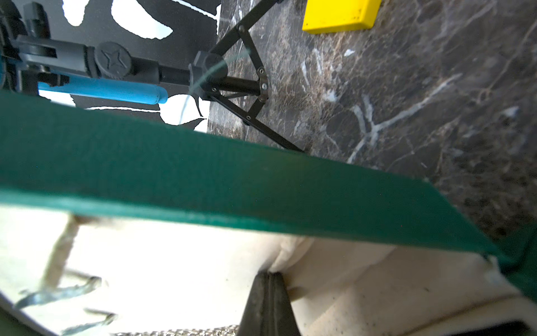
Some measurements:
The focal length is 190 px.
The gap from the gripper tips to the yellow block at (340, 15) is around 0.17 meters.
